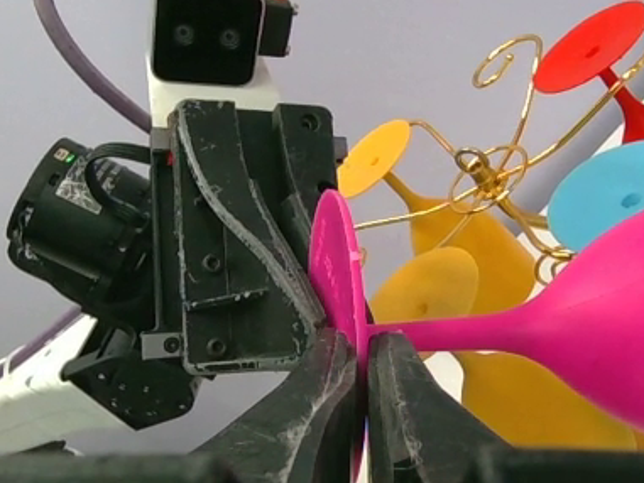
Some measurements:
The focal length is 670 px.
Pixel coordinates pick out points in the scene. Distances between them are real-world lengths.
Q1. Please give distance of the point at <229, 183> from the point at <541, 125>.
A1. They're about 29.6 inches apart.

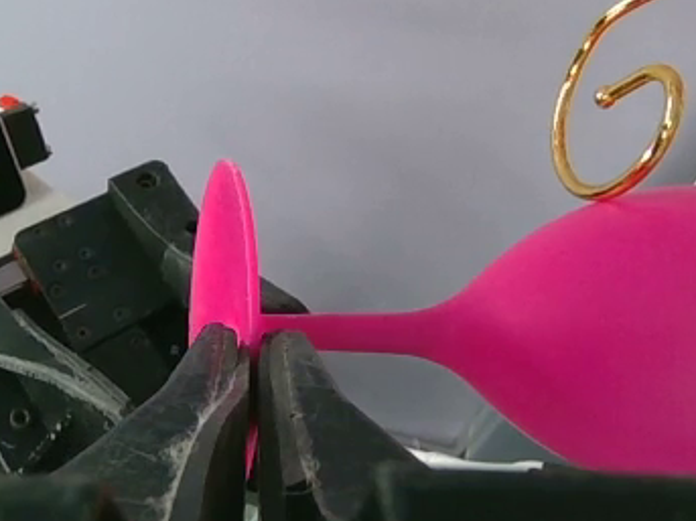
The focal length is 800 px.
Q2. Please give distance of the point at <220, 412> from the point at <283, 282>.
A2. They're about 24.8 inches apart.

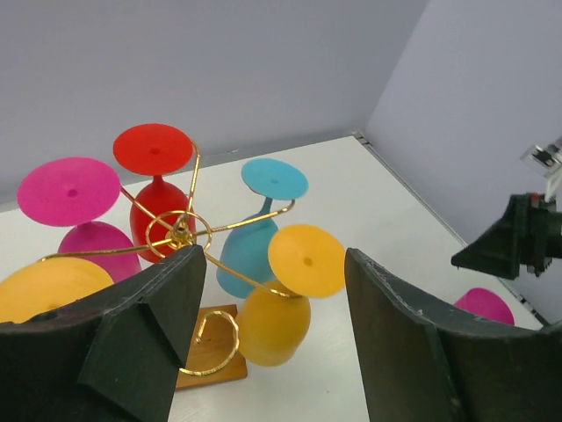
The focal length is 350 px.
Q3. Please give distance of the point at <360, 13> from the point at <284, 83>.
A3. They're about 9.0 inches apart.

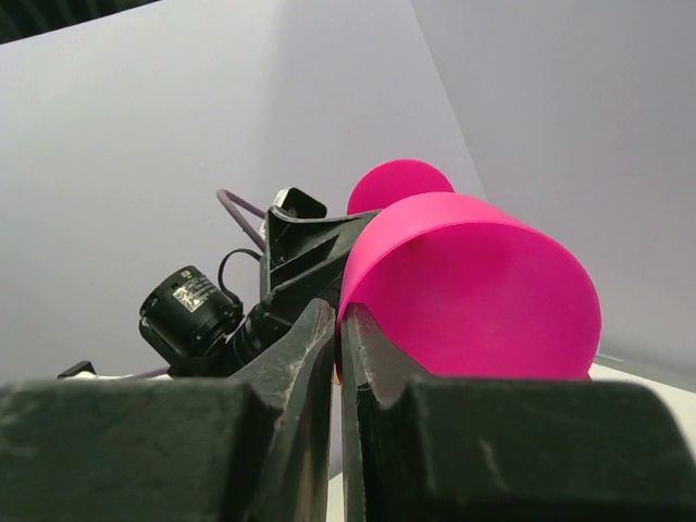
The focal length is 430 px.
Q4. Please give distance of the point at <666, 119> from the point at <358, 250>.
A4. They're about 24.4 inches apart.

